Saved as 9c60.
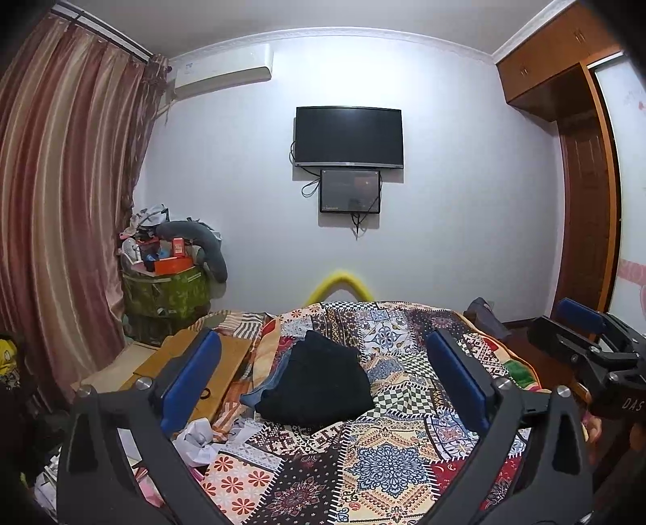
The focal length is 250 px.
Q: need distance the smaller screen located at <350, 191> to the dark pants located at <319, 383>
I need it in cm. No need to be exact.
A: About 125 cm.
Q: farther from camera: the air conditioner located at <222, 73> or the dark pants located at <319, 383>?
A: The air conditioner.
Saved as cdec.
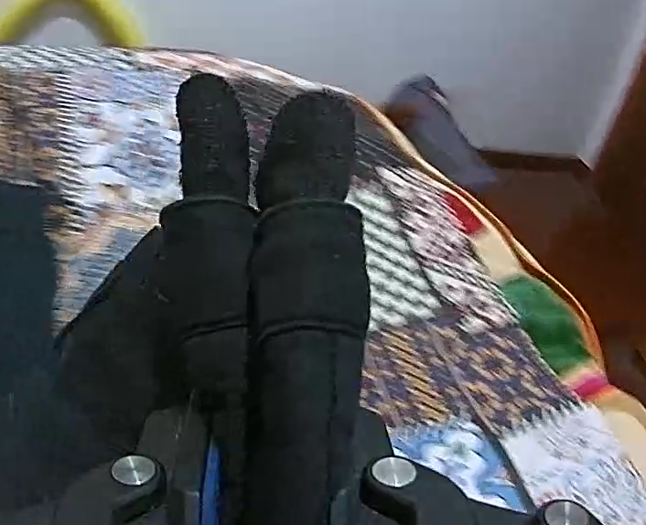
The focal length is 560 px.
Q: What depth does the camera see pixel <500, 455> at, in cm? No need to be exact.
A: About 42 cm.
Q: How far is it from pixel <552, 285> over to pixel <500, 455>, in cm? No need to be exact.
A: About 24 cm.
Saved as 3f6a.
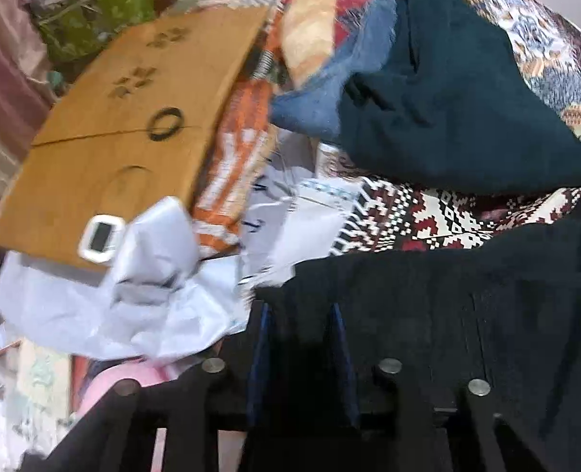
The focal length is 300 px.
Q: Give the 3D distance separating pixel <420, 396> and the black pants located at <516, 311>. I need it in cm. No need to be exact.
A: About 8 cm.
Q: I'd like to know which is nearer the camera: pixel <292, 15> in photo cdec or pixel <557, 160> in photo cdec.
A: Pixel <292, 15> in photo cdec.
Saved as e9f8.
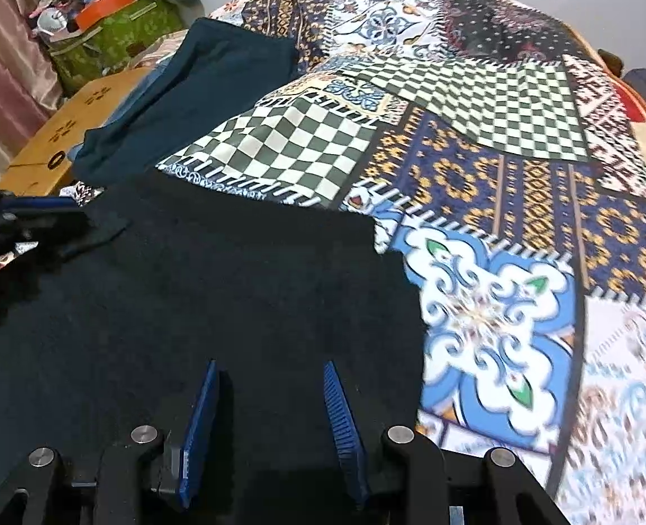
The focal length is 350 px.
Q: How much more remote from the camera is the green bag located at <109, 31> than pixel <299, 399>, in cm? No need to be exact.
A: About 88 cm.
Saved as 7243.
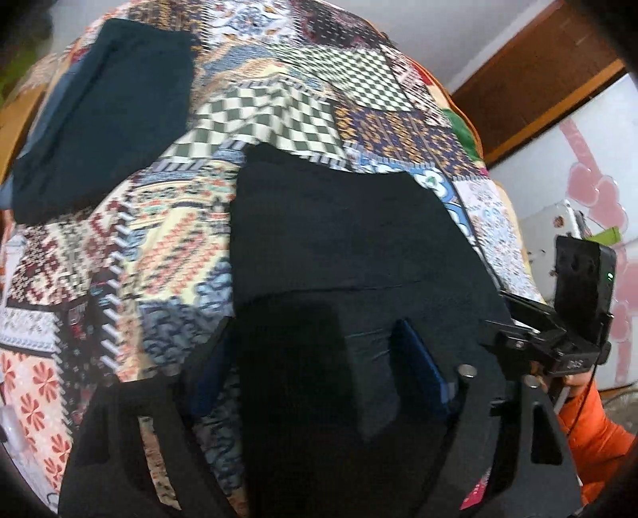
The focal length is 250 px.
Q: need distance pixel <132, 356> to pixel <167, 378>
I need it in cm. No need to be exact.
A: About 6 cm.
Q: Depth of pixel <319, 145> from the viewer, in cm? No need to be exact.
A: About 22 cm.
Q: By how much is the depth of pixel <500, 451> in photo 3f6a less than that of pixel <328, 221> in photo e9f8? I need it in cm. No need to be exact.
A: 14 cm.
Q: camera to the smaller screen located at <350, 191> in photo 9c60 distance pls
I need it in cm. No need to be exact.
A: About 155 cm.
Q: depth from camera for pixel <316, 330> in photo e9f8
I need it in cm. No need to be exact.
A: About 14 cm.
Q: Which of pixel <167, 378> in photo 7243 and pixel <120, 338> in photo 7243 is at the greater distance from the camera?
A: Pixel <120, 338> in photo 7243.
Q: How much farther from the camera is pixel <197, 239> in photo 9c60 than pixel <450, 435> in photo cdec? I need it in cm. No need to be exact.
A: 108 cm.
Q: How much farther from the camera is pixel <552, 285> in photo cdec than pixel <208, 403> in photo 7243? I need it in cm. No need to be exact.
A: 52 cm.
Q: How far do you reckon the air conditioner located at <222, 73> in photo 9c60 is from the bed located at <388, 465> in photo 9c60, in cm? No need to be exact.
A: About 221 cm.
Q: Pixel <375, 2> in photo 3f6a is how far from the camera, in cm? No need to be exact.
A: About 26 cm.
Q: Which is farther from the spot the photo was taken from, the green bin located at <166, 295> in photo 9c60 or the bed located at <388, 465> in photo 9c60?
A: The green bin.
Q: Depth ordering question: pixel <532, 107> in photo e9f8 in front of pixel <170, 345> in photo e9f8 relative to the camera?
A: No.
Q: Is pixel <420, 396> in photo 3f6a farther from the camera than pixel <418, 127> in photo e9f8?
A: No.
